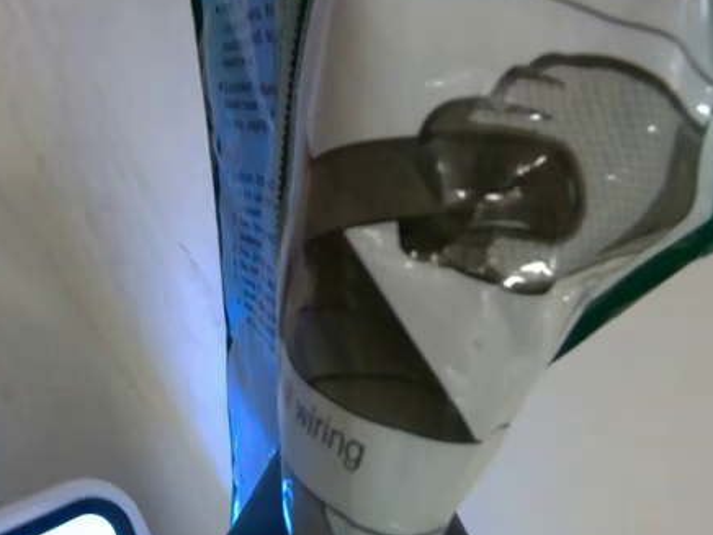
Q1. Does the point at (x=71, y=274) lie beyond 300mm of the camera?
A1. no

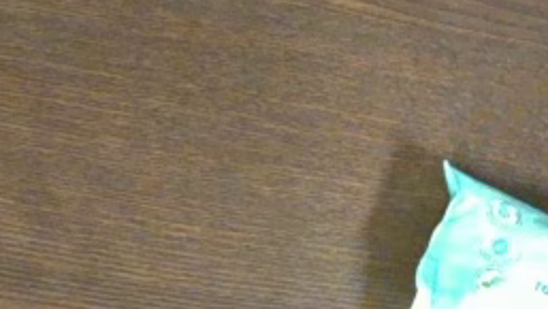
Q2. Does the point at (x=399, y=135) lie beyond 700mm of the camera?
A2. no

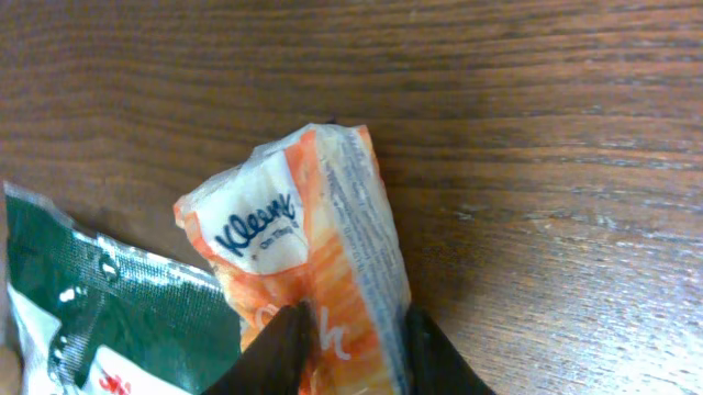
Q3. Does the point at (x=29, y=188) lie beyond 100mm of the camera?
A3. yes

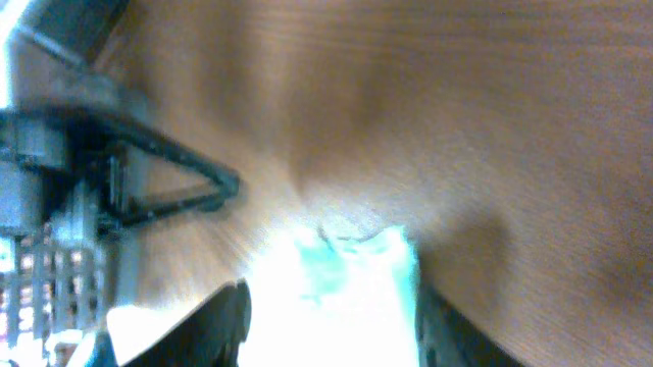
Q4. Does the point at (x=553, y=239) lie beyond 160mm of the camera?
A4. no

